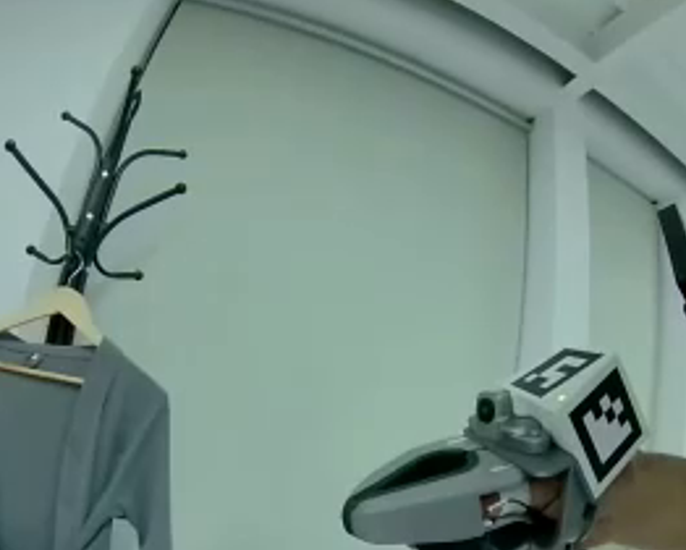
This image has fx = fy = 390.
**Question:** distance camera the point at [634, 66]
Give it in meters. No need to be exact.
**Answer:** approx. 1.35 meters

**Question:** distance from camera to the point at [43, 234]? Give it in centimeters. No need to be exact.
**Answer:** approx. 88 centimeters

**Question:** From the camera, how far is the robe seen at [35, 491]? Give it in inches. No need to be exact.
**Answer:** approx. 19 inches

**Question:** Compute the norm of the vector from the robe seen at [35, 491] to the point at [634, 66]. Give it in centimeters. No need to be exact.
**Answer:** approx. 222 centimeters

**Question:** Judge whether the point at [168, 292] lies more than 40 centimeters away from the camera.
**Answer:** yes

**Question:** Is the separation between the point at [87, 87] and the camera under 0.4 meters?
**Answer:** no

